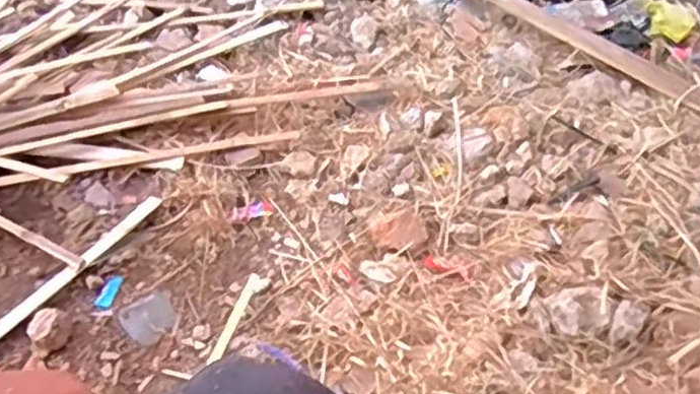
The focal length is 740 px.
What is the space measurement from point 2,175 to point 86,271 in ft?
0.62

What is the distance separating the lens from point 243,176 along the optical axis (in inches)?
42.90

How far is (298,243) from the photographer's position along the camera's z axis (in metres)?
1.03

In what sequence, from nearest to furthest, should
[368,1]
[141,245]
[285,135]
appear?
[141,245]
[285,135]
[368,1]

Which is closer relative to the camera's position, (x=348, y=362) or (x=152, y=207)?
(x=348, y=362)

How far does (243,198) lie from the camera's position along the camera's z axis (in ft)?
3.52

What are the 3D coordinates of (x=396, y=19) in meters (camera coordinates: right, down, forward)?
(0.083, -0.319, 1.321)

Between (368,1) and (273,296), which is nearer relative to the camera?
(273,296)

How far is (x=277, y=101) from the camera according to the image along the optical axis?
1160 mm

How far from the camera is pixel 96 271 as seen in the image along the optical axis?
3.233 ft

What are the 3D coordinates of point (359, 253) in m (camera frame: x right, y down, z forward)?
(0.013, 0.078, 1.013)

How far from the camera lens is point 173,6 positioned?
1287 millimetres

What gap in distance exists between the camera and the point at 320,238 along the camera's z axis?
104.1cm

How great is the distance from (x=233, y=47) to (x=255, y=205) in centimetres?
32.0

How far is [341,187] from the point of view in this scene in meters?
1.09

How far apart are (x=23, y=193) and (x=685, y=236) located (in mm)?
929

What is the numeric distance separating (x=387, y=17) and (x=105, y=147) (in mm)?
553

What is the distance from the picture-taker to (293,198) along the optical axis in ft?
3.55

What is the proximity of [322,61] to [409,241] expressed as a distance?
0.40 metres

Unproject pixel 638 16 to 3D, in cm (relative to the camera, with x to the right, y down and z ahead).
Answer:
(53.2, -33.2, 135.1)

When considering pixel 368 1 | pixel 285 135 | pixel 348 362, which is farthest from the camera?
pixel 368 1

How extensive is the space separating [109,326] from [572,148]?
72.0 centimetres

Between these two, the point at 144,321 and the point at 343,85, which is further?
the point at 343,85
